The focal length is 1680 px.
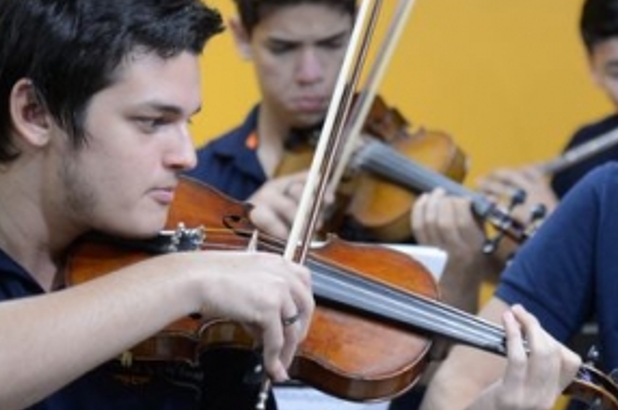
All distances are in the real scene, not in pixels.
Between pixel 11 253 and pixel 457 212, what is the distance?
1271mm

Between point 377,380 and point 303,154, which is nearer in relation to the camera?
point 377,380

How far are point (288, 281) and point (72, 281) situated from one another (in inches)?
10.7

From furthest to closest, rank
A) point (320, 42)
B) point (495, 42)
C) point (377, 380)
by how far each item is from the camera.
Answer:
point (495, 42) → point (320, 42) → point (377, 380)

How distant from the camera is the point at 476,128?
3905mm

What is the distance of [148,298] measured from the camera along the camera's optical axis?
4.91 ft

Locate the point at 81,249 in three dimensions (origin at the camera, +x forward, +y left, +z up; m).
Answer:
(1.74, 0.23, -0.05)

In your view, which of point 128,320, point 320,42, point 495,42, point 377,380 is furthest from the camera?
point 495,42

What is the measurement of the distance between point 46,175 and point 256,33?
118 centimetres

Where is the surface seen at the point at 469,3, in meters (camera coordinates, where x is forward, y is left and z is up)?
(3.92, -0.38, 0.47)

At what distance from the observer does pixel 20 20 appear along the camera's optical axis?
1.67m

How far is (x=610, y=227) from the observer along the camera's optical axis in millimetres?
2188

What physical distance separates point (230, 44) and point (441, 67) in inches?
19.6

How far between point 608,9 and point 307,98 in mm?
1067

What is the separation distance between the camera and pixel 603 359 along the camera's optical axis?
215cm

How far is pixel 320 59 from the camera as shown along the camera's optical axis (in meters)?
2.76

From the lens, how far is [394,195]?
9.63 ft

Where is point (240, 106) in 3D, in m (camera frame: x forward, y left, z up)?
(3.77, 0.15, 0.22)

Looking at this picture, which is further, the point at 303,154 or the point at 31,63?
the point at 303,154

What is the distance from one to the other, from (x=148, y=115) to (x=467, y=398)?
660mm

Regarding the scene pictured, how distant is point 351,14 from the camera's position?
9.23ft

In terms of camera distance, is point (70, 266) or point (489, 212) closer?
point (70, 266)

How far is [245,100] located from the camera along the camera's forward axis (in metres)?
3.78
